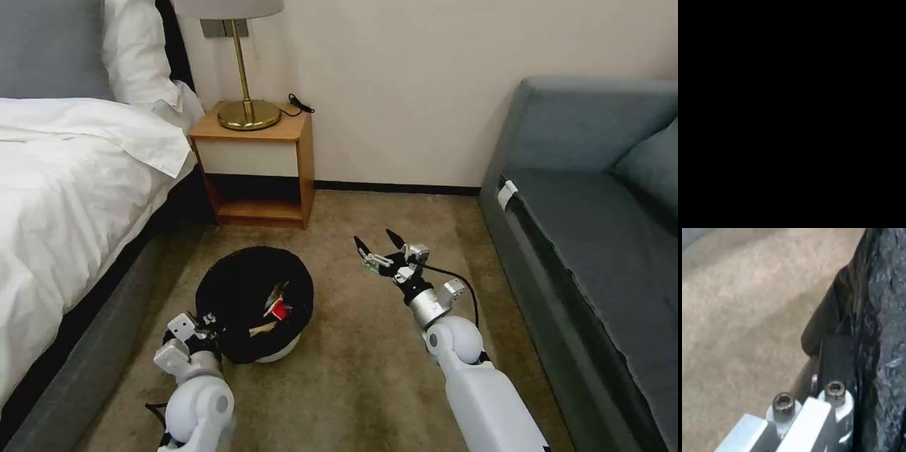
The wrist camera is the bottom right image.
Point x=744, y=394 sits 37.6 cm from the camera.
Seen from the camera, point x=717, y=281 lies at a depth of 44.0 cm.
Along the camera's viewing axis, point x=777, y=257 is 50.0 cm out.
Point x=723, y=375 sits 38.0 cm from the camera.
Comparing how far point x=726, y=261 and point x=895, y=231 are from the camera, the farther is point x=726, y=261.
